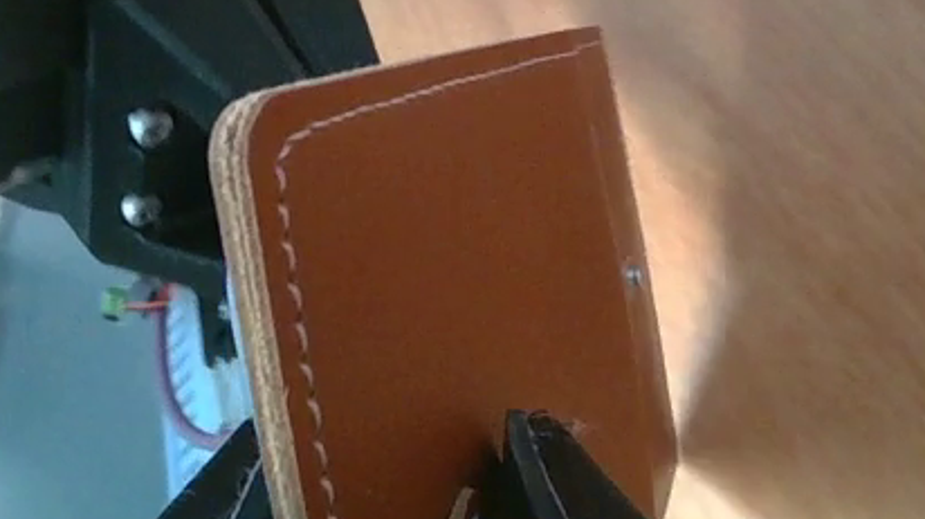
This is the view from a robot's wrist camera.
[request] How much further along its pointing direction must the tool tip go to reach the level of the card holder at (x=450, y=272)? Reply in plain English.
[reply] Counting only the direction the gripper points, the card holder at (x=450, y=272) is ahead of the jaw tips by 12 millimeters.
